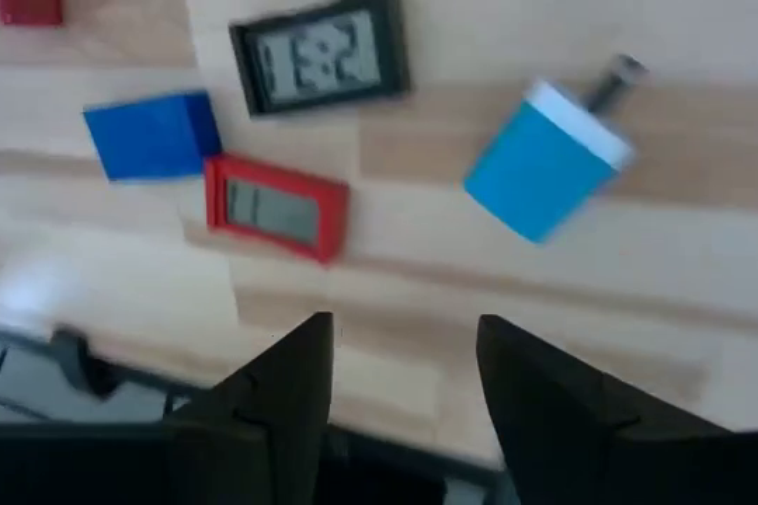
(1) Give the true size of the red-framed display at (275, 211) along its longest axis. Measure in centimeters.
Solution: ~6.4 cm
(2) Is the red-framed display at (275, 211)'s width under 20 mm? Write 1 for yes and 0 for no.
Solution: 0
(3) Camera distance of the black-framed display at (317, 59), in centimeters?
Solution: ~15.6 cm
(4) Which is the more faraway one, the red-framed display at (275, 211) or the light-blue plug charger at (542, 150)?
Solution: the red-framed display
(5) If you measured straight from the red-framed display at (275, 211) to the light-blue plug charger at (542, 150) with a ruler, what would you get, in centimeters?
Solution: ~10.9 cm
